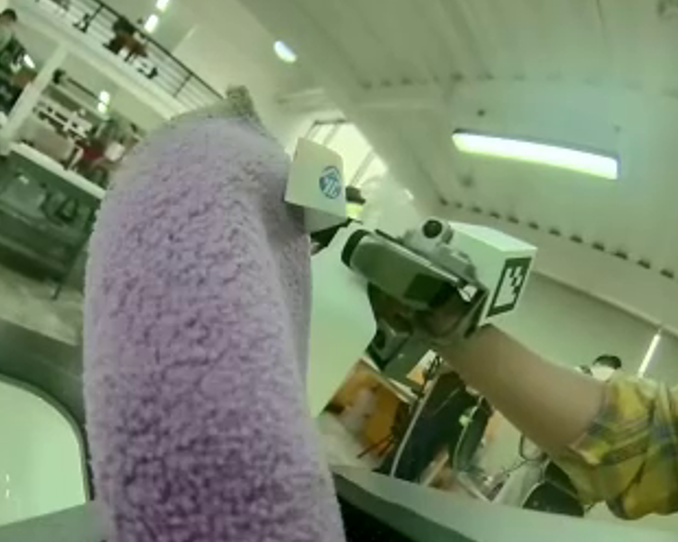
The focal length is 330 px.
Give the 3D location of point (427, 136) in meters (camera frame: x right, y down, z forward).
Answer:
(0.973, -1.440, 3.517)

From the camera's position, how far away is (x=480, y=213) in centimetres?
442.5

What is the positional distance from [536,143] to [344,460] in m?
2.994

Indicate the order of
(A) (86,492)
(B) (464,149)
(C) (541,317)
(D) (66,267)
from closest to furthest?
1. (A) (86,492)
2. (D) (66,267)
3. (B) (464,149)
4. (C) (541,317)

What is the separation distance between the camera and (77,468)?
189mm

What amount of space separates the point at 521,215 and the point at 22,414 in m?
4.471

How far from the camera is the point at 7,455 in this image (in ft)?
0.488

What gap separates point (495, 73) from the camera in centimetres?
226.2

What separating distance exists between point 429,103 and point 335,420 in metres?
3.296

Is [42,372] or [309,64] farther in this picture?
[309,64]

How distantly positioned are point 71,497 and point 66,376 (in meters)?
0.162

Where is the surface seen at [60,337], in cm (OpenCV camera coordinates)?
(-152.0, 34.7, 139.5)

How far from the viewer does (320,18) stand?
8.540ft

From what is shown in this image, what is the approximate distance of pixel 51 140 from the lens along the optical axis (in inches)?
91.39

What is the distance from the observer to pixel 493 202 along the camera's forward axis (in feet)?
13.133

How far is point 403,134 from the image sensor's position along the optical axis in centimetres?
374.5

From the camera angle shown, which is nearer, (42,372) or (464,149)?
(42,372)
